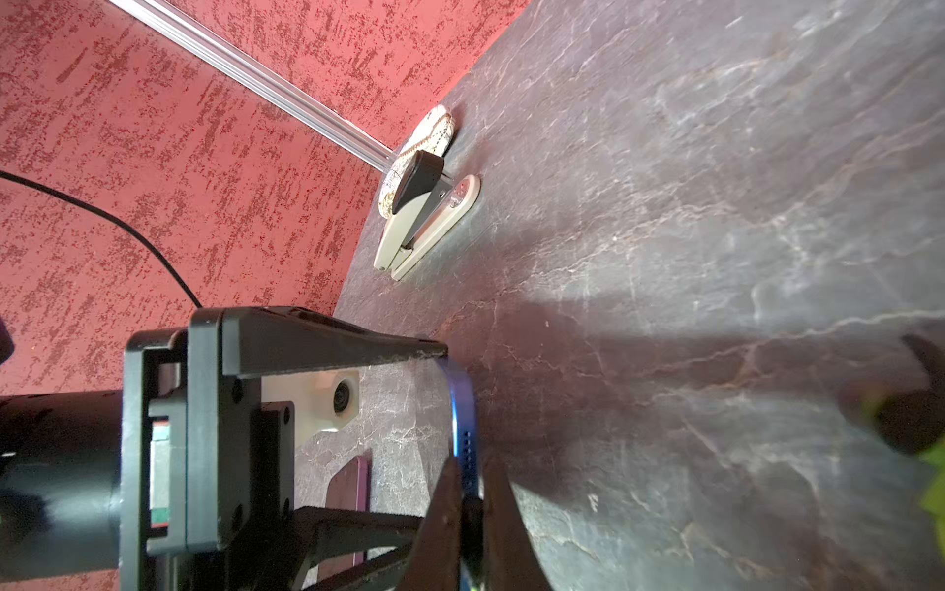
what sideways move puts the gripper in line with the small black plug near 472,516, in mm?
1 to the right

